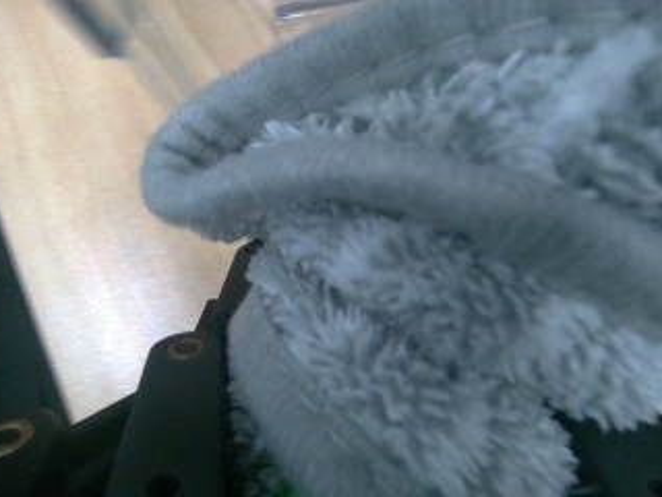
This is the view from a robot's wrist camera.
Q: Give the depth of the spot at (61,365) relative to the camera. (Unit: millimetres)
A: 130
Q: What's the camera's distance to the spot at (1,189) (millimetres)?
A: 148
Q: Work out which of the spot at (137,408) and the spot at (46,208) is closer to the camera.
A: spot at (137,408)
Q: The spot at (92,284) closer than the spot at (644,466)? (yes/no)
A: no
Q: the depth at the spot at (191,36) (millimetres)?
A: 156
